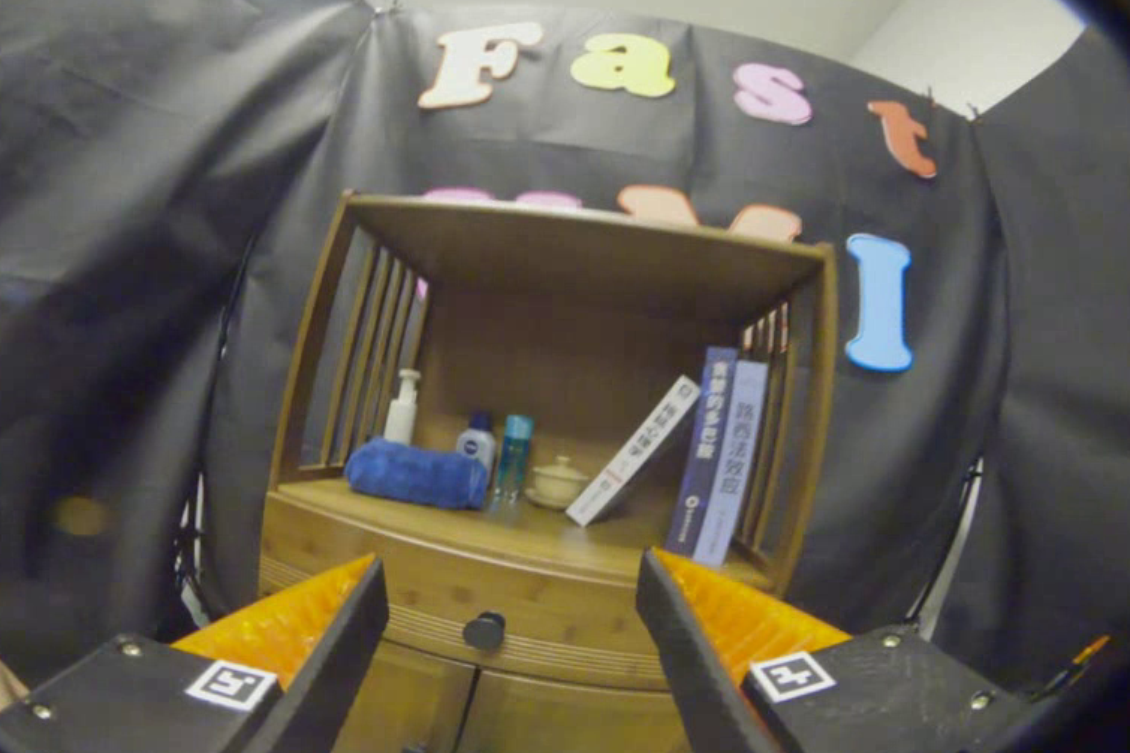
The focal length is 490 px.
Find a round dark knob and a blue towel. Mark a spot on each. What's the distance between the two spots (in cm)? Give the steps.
Round dark knob: at (487, 626), depth ≈ 39.0 cm
Blue towel: at (401, 472), depth ≈ 55.6 cm
Gap in the image plane ≈ 16.9 cm
Depth gap = 55.6 − 39.0 = 16.6 cm
Straight-line distance = √(gap in the image plane² + depth gap²) = √(16.9² + 16.6²) = 23.7 cm
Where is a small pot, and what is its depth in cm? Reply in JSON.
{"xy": [560, 479], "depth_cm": 66.5}
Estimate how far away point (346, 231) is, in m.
0.538
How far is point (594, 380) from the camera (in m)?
0.791
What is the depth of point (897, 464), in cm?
69.9
